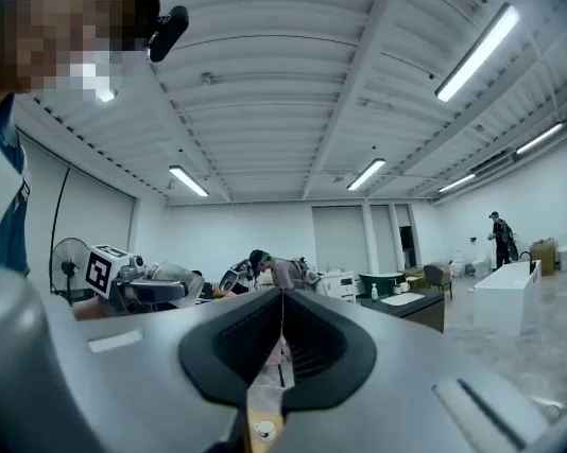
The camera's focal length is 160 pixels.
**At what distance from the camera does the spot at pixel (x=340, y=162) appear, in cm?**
About 281.1 cm

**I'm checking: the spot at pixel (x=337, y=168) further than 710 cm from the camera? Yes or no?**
No

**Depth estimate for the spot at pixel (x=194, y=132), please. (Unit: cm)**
About 182.0 cm

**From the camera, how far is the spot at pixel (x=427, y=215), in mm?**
About 4471 mm

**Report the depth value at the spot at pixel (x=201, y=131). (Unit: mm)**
About 1830 mm

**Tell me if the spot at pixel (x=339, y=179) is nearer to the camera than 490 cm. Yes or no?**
Yes

